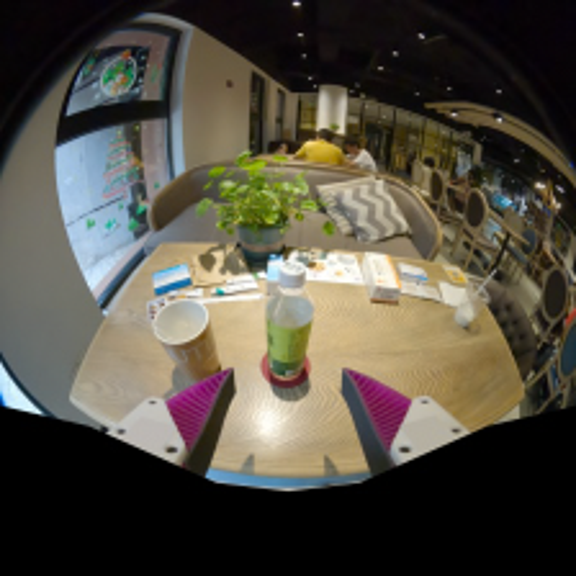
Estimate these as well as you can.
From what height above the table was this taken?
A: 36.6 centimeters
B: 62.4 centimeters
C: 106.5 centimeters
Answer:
A
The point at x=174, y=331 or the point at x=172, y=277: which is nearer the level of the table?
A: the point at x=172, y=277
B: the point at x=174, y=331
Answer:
A
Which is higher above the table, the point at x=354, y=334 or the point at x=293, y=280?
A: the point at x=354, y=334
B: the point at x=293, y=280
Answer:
B
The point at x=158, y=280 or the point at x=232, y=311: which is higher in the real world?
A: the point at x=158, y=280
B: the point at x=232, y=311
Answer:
A
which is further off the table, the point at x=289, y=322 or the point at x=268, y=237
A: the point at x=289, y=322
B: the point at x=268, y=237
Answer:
A
